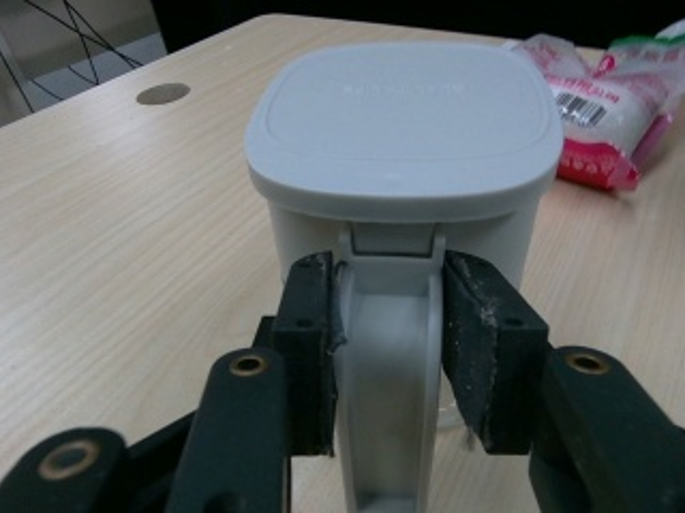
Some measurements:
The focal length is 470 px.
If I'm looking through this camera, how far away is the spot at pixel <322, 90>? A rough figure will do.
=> 11 centimetres
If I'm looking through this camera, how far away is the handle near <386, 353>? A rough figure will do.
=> 9 centimetres
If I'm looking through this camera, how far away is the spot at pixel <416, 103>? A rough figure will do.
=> 10 centimetres
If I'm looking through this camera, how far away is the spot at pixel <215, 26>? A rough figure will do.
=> 129 centimetres
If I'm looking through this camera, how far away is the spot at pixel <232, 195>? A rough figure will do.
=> 30 centimetres
